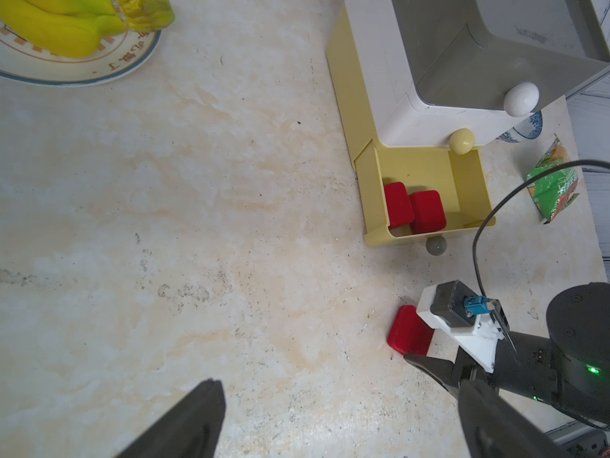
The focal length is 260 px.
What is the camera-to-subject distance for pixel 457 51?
195 millimetres

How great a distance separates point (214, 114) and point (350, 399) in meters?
0.362

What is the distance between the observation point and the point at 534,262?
0.447 m

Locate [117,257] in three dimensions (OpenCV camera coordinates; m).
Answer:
(-0.180, 0.027, 0.269)

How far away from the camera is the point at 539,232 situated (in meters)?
0.471

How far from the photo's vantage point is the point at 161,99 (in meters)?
0.316

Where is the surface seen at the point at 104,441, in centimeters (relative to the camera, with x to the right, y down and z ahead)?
(-17.2, 17.3, 23.4)

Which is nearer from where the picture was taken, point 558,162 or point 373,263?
point 373,263

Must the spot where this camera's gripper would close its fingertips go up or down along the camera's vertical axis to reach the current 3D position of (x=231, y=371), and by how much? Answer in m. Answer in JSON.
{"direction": "down", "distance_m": 0.085}

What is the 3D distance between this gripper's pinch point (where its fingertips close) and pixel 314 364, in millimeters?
223

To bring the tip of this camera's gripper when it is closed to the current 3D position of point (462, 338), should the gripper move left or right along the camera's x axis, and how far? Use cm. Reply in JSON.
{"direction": "right", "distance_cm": 13.3}

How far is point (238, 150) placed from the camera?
329 mm

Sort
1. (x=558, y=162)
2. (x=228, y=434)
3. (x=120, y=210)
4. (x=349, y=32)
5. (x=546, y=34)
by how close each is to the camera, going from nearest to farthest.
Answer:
1. (x=546, y=34)
2. (x=228, y=434)
3. (x=120, y=210)
4. (x=349, y=32)
5. (x=558, y=162)

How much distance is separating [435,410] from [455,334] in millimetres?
186

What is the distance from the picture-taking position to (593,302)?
14.8cm

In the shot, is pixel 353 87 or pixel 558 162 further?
pixel 558 162

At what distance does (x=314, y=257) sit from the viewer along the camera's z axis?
32.5cm

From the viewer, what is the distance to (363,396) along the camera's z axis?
0.989 feet

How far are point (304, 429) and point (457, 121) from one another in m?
0.364

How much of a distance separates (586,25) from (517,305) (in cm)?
37.7

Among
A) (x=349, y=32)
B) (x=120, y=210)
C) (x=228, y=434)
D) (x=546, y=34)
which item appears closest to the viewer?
(x=546, y=34)

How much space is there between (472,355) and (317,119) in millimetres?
329

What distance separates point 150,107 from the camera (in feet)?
1.019

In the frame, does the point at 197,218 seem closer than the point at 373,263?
Yes

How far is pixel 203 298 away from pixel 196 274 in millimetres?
24

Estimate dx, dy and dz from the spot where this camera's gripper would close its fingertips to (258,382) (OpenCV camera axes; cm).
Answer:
(-5.9, 10.0, 18.3)

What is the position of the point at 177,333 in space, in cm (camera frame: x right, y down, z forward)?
(-12.5, 9.8, 26.7)
